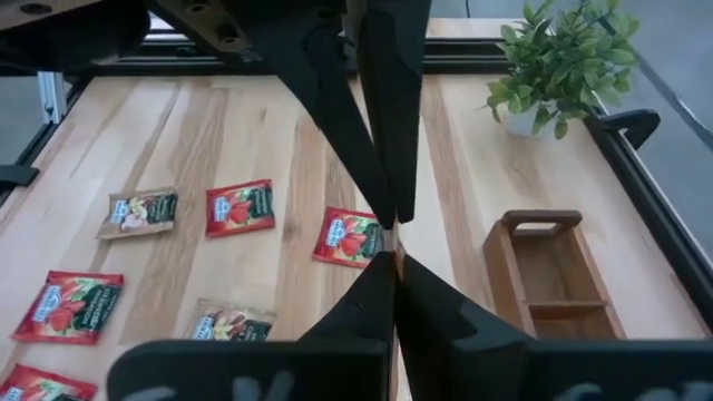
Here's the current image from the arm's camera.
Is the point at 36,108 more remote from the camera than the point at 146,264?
yes

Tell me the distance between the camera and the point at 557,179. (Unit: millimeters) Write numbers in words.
four hundred thirty-nine millimetres

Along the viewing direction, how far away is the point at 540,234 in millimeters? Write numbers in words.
three hundred fifty-two millimetres

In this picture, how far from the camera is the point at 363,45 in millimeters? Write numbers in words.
eighty-seven millimetres

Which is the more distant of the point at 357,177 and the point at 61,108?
the point at 61,108

